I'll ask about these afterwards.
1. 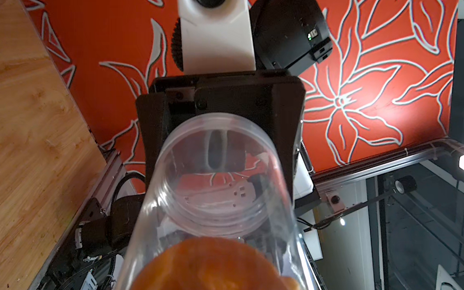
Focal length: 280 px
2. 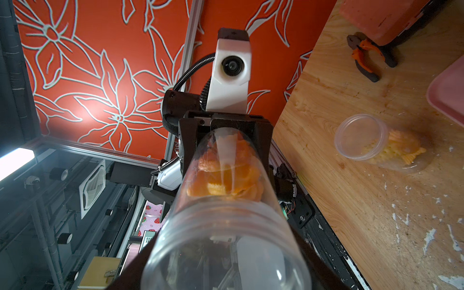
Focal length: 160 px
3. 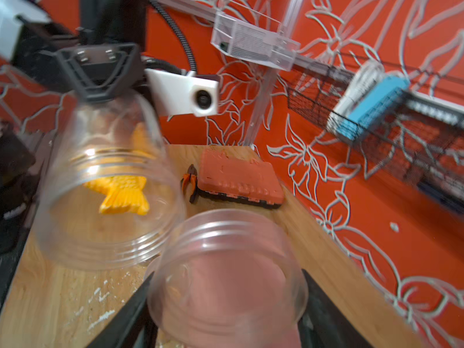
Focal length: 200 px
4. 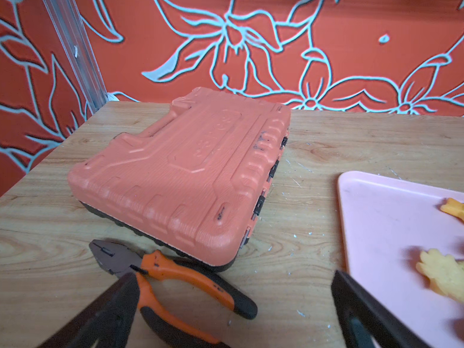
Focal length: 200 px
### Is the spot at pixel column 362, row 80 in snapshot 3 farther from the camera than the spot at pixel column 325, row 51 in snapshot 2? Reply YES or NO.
NO

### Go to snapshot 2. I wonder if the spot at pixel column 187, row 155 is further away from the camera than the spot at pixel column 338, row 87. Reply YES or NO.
NO

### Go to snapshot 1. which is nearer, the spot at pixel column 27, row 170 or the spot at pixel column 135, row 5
spot at pixel column 27, row 170

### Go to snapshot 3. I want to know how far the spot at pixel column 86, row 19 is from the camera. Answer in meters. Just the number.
0.210

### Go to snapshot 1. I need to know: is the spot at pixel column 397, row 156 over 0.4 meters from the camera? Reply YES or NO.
YES

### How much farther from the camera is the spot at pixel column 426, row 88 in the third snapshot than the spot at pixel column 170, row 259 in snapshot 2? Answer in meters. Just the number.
0.368

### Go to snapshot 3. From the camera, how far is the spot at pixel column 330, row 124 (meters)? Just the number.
0.469

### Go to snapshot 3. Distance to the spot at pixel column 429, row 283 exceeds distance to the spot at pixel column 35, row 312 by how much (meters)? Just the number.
0.176

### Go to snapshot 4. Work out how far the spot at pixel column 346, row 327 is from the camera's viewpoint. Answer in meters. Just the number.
0.078

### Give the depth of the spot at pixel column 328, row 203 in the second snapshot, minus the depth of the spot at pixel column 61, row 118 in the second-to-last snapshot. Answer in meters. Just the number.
-0.212

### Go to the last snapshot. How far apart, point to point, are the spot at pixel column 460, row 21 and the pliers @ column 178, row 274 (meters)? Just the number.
0.634

